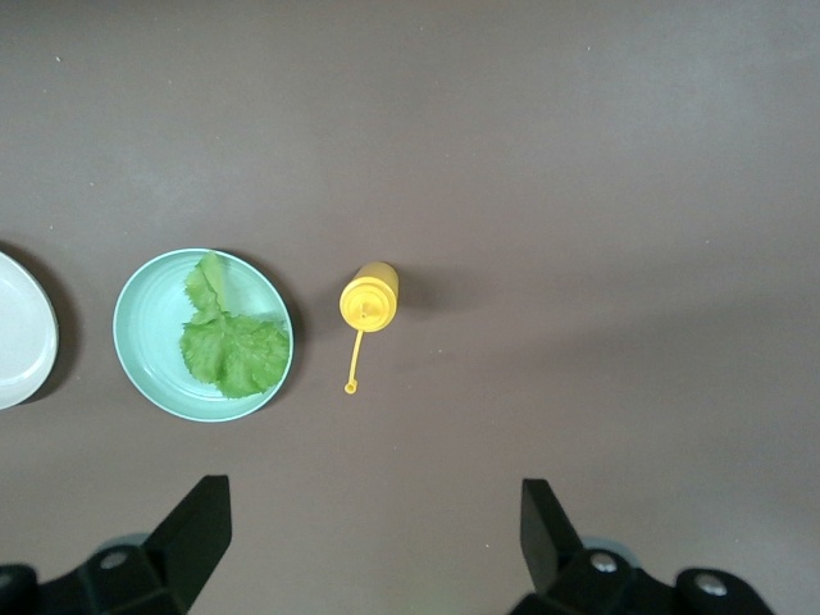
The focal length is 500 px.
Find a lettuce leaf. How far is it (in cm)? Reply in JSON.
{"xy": [237, 352], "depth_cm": 55.8}
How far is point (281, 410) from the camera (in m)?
0.591
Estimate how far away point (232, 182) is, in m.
0.537
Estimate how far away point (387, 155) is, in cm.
53.0
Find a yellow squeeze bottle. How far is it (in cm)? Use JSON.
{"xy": [368, 301], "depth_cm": 41.4}
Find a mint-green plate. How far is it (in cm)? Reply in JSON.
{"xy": [151, 310], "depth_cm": 55.8}
